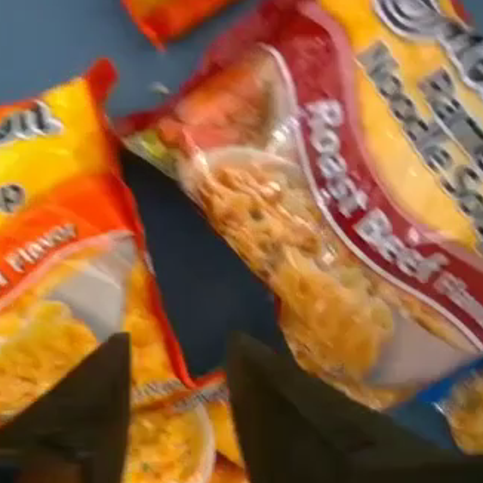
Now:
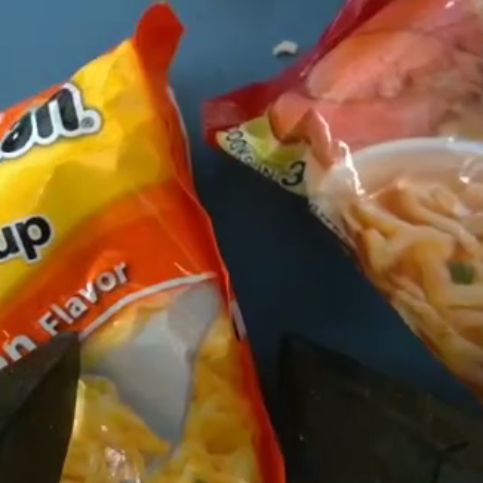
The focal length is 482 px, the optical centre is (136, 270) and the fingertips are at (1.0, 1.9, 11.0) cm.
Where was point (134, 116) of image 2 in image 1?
[85, 126]
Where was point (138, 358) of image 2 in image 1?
[84, 287]
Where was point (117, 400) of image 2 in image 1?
[70, 318]
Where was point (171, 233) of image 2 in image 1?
[105, 201]
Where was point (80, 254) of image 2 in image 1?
[41, 212]
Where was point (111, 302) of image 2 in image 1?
[62, 248]
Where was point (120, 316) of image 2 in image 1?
[69, 257]
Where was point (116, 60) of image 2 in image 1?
[73, 90]
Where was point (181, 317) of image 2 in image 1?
[113, 259]
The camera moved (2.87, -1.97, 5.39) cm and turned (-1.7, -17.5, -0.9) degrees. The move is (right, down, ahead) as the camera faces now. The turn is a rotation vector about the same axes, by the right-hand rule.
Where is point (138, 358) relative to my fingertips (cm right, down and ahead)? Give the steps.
Same point in image 1: (84, 287)
Lens distortion: small
Corrected for the turn = (84, 287) rotated by (1.7, 17.5, 0.9) degrees = (233, 273)
Parallax in x = 233 − 138 = 95 px
Pixels from centre = 233 − 136 = 97 px
Depth = (focal length × move right − pixels from centre × move ahead) ÷ parallax = (482 × 2.87 − 97 × 5.39) ÷ 95 = (1383.34 − 522.83) ÷ 95 = 860.51 ÷ 95 = 9.1 cm
Right of the camera = (x − centre x) × depth ÷ focal length = (138 − 136) × 9.1 ÷ 482 = 0.0 cm
Down from the camera = (y − centre y) × depth ÷ focal length = (358 − 270) × 9.1 ÷ 482 = 1.7 cm
From the fingertips = (right, down, depth) − fingertips = (0.0, 1.7, 9.1) − (1.0, 1.9, 11.0) = (-1.0, -0.2, -1.9) cm
Between the fingers? yes
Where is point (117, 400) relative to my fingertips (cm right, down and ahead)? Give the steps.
Same point in image 1: (70, 318)
Lens distortion: small
Corrected for the turn = (70, 318) rotated by (1.7, 17.5, 0.9) degrees = (218, 304)
Parallax in x = 218 − 117 = 101 px
Pixels from centre = 218 − 136 = 82 px
Depth = (focal length × move right − pixels from centre × move ahead) ÷ parallax = (482 × 2.87 − 82 × 5.39) ÷ 101 = (1383.34 − 441.98) ÷ 101 = 941.36 ÷ 101 = 9.3 cm
Right of the camera = (x − centre x) × depth ÷ focal length = (117 − 136) × 9.3 ÷ 482 = -0.4 cm
Down from the camera = (y − centre y) × depth ÷ focal length = (400 − 270) × 9.3 ÷ 482 = 2.5 cm
From the fingertips = (right, down, depth) − fingertips = (-0.4, 2.5, 9.3) − (1.0, 1.9, 11.0) = (-1.4, 0.6, -1.7) cm
Between the fingers? yes
